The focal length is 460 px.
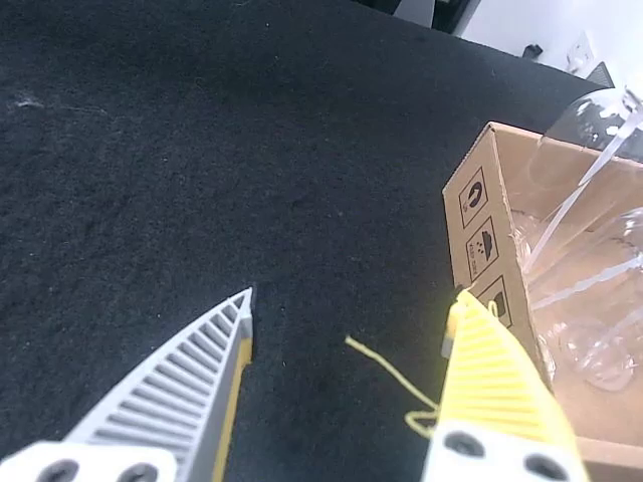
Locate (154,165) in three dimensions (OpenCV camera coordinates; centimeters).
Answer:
(-8.0, -3.6, 23.6)

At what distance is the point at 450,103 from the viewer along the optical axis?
330 millimetres

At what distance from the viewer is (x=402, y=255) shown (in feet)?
0.770

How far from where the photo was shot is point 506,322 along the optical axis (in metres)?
0.174

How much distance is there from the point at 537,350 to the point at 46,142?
0.237 metres

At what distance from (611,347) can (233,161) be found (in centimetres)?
21.4

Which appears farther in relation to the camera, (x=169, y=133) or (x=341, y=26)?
(x=341, y=26)

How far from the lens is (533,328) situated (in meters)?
0.158

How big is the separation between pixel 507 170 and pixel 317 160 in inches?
4.01

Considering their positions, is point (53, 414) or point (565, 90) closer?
point (53, 414)

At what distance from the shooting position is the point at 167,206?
0.222 m

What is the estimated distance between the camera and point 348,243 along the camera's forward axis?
0.762ft

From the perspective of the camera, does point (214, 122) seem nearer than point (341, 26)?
Yes

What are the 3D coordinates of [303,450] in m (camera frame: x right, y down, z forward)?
(-0.002, 0.079, 0.169)

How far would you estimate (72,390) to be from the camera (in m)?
0.165

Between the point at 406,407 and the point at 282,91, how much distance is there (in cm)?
20.4

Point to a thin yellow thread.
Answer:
[387, 367]

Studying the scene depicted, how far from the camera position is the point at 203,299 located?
0.645ft
